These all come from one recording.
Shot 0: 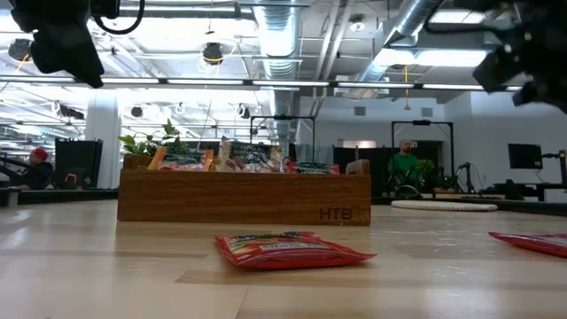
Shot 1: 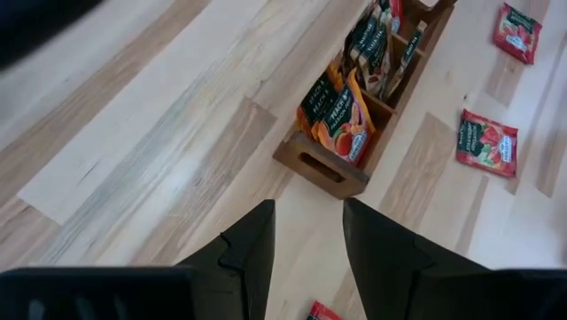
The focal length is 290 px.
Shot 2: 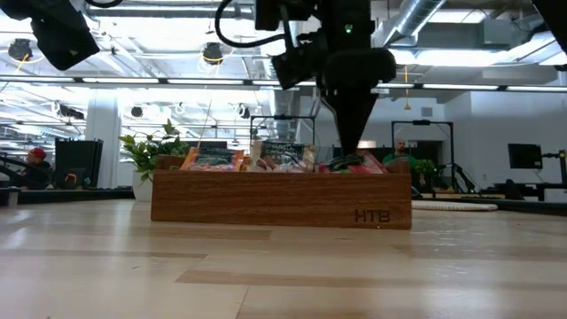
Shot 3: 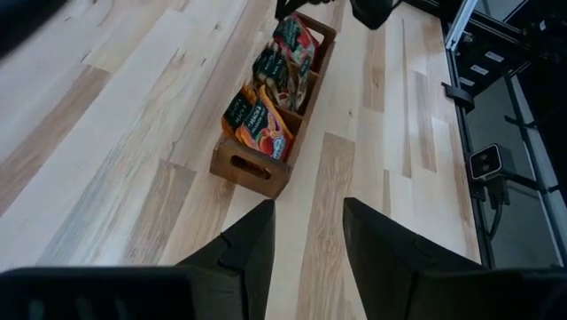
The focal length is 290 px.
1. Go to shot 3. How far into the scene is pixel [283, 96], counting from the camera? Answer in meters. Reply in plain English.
Maybe 0.311m.
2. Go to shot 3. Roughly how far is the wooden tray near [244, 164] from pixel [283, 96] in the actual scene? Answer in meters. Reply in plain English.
0.087m or so.
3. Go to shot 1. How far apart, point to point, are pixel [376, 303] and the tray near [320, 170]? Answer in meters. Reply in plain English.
Estimated: 0.170m.
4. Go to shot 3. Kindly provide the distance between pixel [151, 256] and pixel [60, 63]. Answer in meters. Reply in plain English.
0.242m
